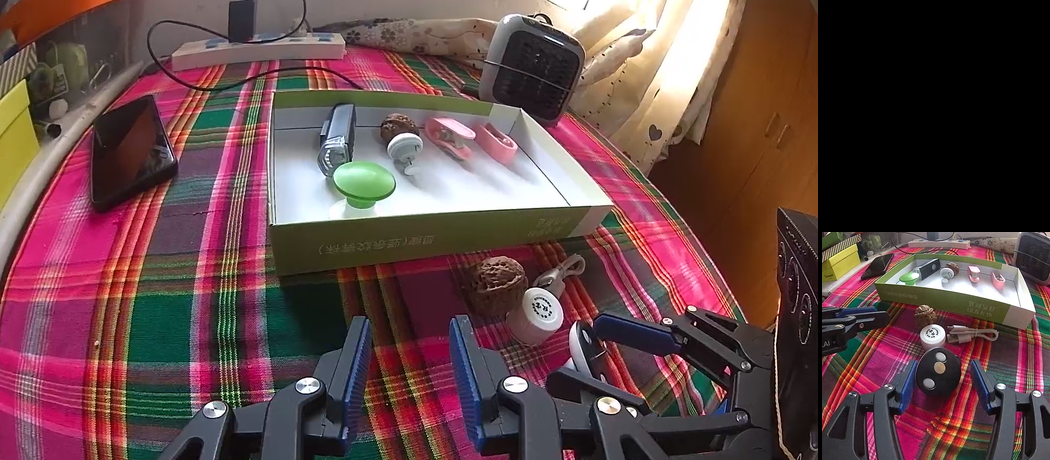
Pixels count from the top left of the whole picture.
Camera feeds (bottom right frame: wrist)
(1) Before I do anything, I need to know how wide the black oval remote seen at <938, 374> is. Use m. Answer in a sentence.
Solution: A grasp on the black oval remote seen at <938, 374> requires a jaw opening of about 0.040 metres.
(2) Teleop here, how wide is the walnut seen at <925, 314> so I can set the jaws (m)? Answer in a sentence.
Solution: A grasp on the walnut seen at <925, 314> requires a jaw opening of about 0.024 metres.
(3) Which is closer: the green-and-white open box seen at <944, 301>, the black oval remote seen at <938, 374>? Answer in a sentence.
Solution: Measured from the camera, the closer of the green-and-white open box seen at <944, 301> and the black oval remote seen at <938, 374> is the black oval remote.
